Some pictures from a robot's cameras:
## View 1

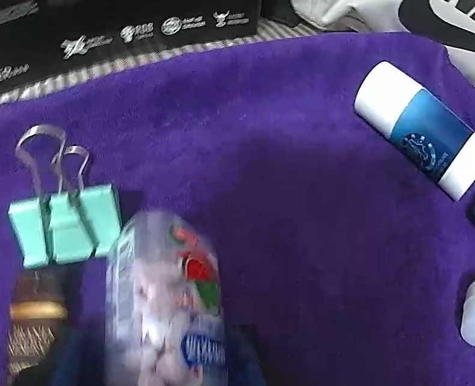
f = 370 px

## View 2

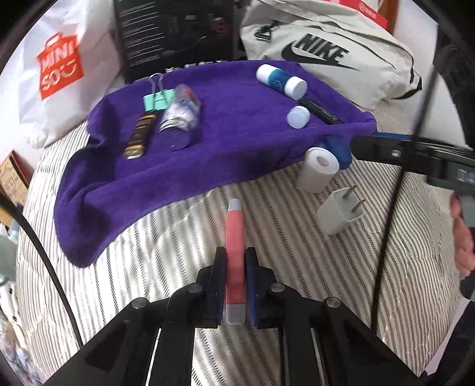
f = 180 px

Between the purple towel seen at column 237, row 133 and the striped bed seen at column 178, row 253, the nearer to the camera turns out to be the striped bed.
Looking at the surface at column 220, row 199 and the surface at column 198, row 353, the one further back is the surface at column 220, row 199.
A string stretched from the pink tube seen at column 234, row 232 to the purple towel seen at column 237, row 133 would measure 4 in.
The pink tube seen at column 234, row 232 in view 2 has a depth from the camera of 5 in.
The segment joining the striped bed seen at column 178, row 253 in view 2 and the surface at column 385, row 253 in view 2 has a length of 7 in.
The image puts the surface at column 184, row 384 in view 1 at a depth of 3 in.
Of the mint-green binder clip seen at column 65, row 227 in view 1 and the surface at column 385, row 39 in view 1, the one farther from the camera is the surface at column 385, row 39 in view 1.
